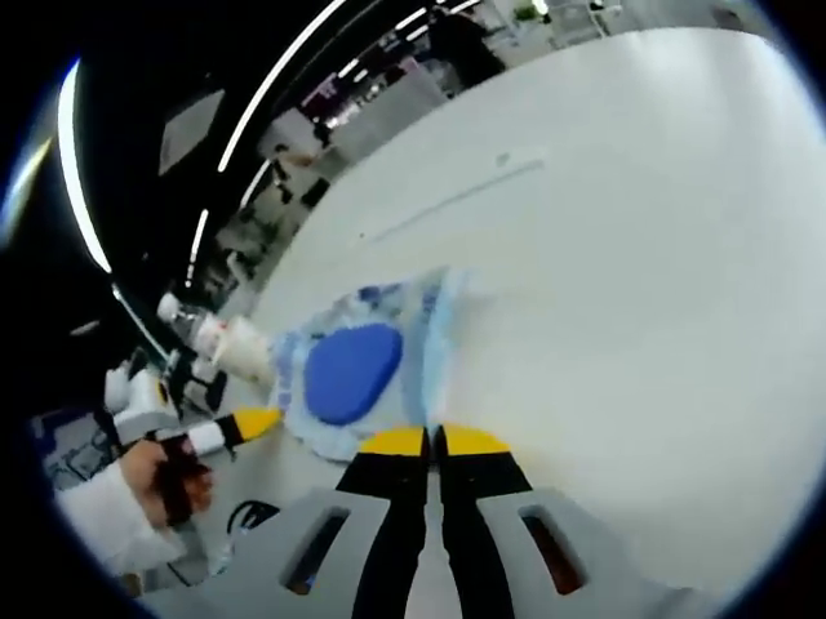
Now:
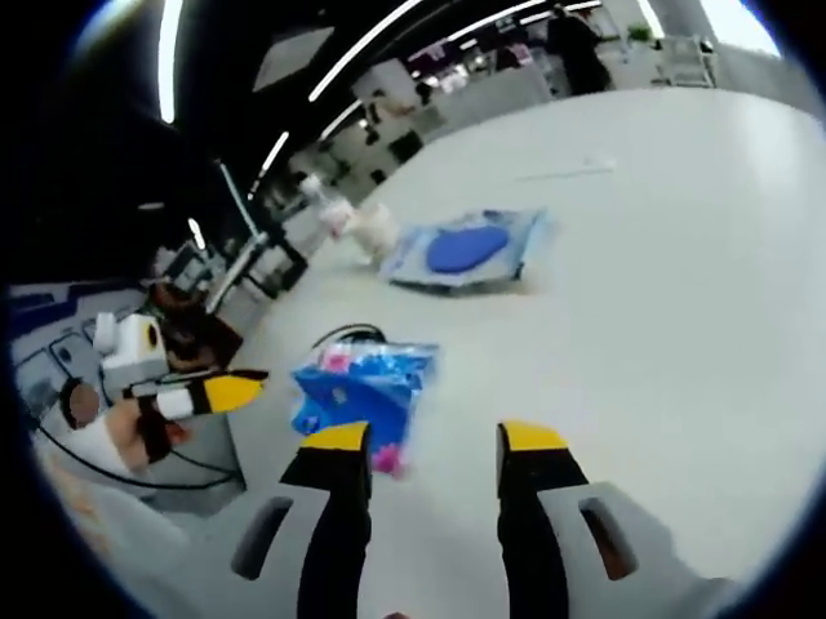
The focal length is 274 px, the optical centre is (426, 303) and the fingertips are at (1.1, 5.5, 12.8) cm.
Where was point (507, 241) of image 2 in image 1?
[400, 356]
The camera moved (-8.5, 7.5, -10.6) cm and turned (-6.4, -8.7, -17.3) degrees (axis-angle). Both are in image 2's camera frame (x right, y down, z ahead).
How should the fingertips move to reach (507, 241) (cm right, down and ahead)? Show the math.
Match in image 1: (400, 356)
Lens distortion: small
Without the rotation = (400, 356) rotated by (6.4, 8.7, 17.3) degrees = (431, 321)
Parallax in y = 321 − 241 = 80 px
Pixels from centre = 321 − 303 = 18 px
Depth = (focal length × move down − pixels from centre × move ahead) ÷ parallax = (274 × 7.5 − 18 × (-10.6)) ÷ 80 = (2055 − (-190.8)) ÷ 80 = 2245.8 ÷ 80 = 28.1 cm
Right of the camera ≈ 8.7 cm
Down from the camera ≈ -6.6 cm
From the fingertips = (right, down, depth) − fingertips = (8.7, -6.6, 28.1) − (1.1, 5.5, 12.8) = (7.6, -12.1, 15.3) cm
If I closed now, would that point be between the fingertips? no
